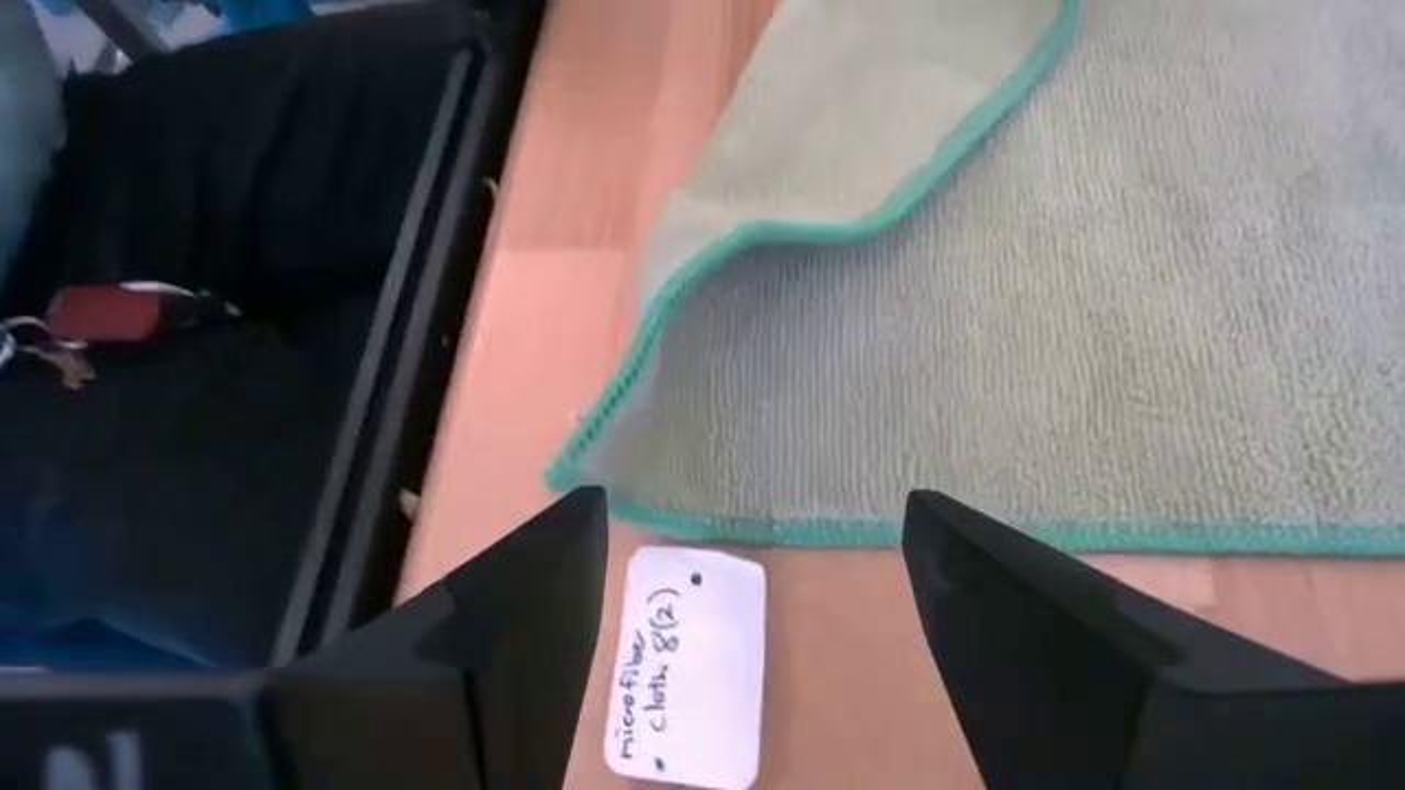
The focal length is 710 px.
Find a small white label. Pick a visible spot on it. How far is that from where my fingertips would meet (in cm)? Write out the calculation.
Where the fingertips would meet: at (770, 516), depth ≈ 10.9 cm
Small white label: at (686, 663), depth ≈ 16.5 cm
Forward = object depth − fingertip depth = 16.5 − 10.9 = 5.6 cm
Right of the fingertips ≈ -1.4 cm
Down from the fingertips ≈ 4.4 cm
Straight-line distance = √(forward² + right² + down²) = √(5.6² + (-1.4)² + 4.4²) = 7.3 cm
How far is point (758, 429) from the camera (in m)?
0.183
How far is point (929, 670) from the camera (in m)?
0.154
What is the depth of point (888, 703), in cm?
15.3
